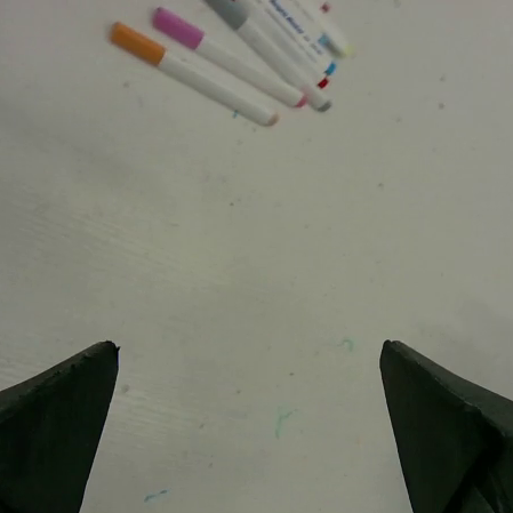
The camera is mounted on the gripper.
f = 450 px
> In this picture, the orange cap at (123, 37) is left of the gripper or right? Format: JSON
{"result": "left"}
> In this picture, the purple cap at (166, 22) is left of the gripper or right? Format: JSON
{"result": "left"}
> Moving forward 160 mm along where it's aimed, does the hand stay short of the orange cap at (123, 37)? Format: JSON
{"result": true}
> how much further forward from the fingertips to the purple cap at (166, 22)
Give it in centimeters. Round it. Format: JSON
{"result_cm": 22}
